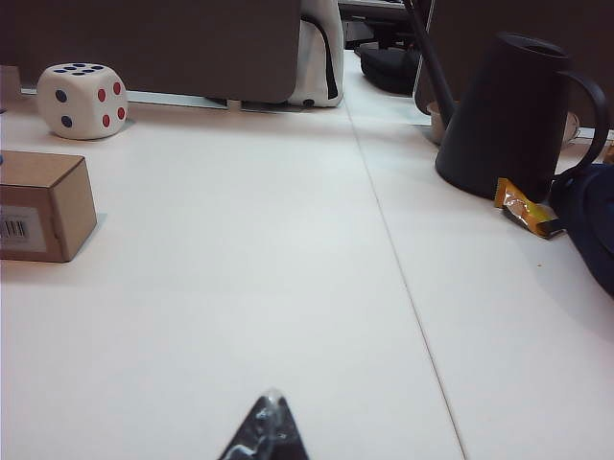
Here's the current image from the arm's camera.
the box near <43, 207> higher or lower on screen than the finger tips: Higher.
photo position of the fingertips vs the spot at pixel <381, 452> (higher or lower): Higher.
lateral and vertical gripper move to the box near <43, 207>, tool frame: 197 millimetres to the left and 76 millimetres down.
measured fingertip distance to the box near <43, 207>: 307 millimetres.
